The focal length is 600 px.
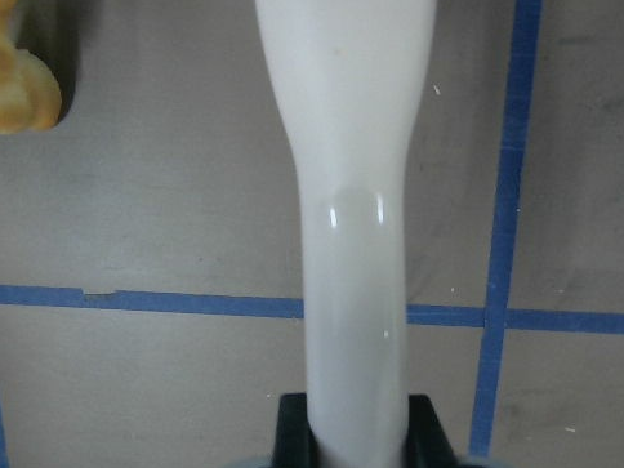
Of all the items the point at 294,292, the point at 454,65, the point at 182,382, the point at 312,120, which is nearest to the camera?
the point at 312,120

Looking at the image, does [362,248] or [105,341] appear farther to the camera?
[105,341]

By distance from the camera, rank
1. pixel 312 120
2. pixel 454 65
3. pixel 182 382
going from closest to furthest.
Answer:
1. pixel 312 120
2. pixel 454 65
3. pixel 182 382

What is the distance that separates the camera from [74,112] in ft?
0.835

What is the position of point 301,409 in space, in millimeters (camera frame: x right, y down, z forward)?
(-3, 43, 148)

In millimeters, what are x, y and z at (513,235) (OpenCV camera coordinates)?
(86, 1, 257)

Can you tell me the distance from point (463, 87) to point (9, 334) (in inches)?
9.49

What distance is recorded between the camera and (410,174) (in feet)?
0.825

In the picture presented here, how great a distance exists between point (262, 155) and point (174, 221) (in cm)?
5.0

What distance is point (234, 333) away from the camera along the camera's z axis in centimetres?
28.3

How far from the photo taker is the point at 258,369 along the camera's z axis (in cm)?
28.8

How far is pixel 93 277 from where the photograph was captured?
0.279 m

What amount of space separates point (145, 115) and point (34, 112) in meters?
0.043

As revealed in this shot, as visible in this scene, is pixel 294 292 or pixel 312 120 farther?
pixel 294 292

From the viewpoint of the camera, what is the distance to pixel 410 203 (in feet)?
0.839

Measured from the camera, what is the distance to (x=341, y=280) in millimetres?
128

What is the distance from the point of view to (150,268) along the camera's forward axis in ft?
0.903

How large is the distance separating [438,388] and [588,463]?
0.271ft

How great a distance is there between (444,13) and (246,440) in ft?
0.718

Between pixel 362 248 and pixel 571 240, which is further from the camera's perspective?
pixel 571 240

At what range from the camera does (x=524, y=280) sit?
263mm

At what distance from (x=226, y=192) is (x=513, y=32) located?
0.134 meters

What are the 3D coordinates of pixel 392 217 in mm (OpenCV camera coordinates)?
(17, -4, 129)
